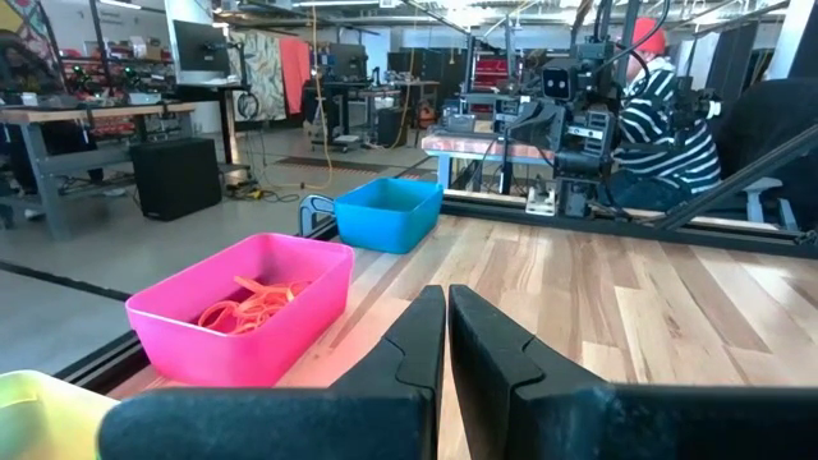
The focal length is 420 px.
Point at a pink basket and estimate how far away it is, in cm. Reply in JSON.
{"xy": [202, 357], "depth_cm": 31.0}
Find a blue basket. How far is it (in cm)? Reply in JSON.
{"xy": [387, 212], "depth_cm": 57.6}
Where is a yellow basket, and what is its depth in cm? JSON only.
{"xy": [53, 413], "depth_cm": 24.9}
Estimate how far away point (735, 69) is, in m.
4.538
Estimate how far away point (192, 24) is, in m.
3.656
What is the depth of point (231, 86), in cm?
404.7
